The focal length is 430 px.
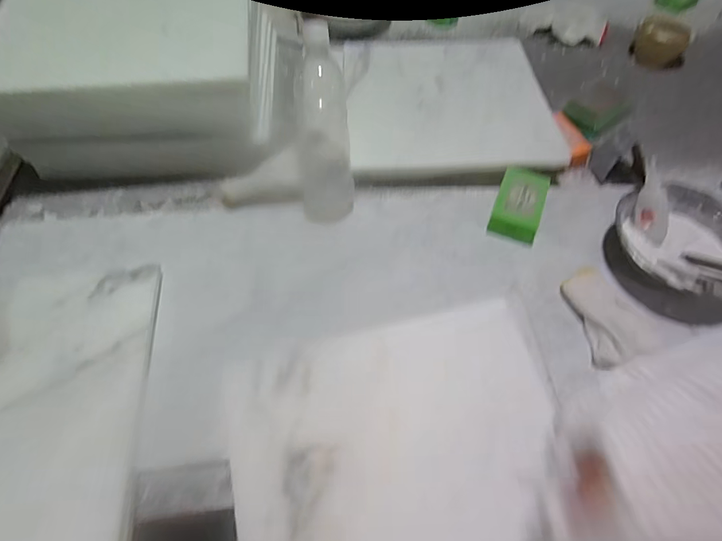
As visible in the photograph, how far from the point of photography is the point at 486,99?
2.108ft

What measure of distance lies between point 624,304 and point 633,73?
528 millimetres

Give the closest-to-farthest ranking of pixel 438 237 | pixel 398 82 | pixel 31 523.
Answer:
pixel 31 523, pixel 438 237, pixel 398 82

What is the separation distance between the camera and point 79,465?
38.8 cm

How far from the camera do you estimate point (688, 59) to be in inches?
30.49

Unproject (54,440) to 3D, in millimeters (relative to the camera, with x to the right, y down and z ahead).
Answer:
(-267, 150, 393)

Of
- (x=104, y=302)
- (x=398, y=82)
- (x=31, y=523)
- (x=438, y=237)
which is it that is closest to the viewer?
(x=31, y=523)

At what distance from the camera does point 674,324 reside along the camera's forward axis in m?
0.457

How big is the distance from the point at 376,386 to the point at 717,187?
0.562 meters

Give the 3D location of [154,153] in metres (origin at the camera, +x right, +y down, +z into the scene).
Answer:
(-0.299, -0.170, 0.644)

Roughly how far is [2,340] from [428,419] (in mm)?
417

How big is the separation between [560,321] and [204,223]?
44.2cm

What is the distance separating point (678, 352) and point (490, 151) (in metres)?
0.338

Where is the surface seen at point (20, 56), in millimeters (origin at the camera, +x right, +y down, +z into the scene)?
(-380, -241, 507)

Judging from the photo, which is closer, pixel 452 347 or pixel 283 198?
pixel 452 347

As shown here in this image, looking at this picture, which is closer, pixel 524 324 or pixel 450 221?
pixel 524 324

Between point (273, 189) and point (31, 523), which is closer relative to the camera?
point (31, 523)

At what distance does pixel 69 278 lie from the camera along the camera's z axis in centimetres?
47.8

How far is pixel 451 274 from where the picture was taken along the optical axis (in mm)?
501

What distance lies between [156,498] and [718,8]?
130.0cm

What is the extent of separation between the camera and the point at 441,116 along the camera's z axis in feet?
2.020

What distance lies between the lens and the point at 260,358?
0.434m

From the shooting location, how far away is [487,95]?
25.43 inches
